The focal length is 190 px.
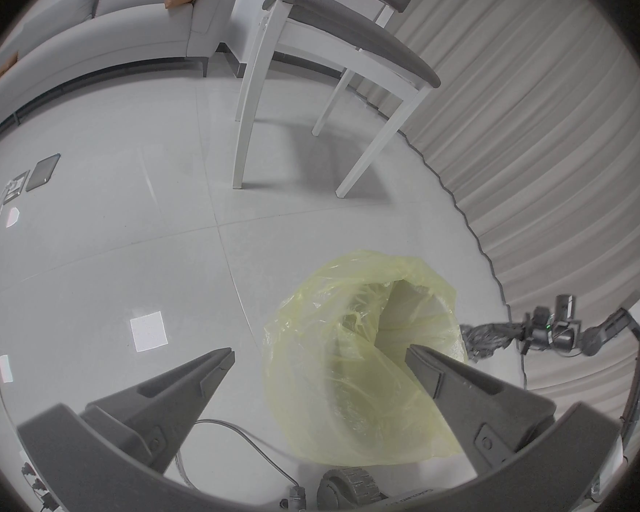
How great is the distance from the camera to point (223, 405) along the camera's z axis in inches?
10.05

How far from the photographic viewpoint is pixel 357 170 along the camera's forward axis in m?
0.52

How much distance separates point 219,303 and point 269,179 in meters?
0.37

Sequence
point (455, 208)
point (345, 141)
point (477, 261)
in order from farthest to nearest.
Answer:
point (455, 208)
point (477, 261)
point (345, 141)

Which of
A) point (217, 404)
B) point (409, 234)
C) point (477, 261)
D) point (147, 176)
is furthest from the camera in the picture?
point (477, 261)

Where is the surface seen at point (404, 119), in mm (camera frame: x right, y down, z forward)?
(209, -336, 382)

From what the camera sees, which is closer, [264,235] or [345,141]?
[264,235]

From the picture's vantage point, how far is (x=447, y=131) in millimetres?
1094

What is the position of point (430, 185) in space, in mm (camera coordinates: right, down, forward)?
(756, -480, 1139)

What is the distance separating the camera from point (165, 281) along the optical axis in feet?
0.98

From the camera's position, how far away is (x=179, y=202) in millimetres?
374

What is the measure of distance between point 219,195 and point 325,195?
32.3cm

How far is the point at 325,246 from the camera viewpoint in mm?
505

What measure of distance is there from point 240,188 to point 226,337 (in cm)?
36.9

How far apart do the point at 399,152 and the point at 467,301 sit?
1002 millimetres

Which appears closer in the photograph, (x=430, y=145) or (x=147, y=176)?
(x=147, y=176)

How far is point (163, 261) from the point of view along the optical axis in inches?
12.25

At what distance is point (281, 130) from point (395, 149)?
2.760 ft

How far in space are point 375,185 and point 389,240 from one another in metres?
0.28

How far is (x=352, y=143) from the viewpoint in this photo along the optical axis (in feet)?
2.88

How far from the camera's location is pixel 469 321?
693 mm

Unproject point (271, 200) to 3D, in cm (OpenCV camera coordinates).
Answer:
(-13.0, -15.1, 49.4)
